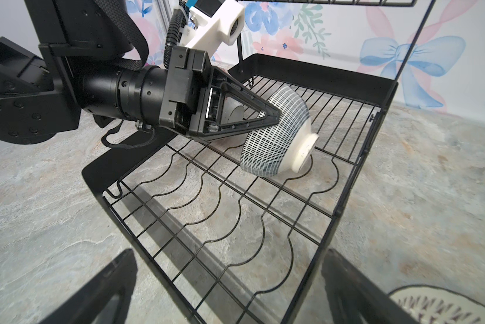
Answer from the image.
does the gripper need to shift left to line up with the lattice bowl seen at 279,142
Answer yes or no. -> No.
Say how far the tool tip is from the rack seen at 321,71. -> 38.6 centimetres.
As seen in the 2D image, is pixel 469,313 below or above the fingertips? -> Below.
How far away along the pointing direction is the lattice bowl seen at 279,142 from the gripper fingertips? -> 12.6 centimetres.
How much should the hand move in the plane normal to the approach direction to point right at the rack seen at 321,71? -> 17.2 centimetres to the right; 4.0 centimetres up.
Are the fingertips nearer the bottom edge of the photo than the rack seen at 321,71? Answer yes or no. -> Yes.
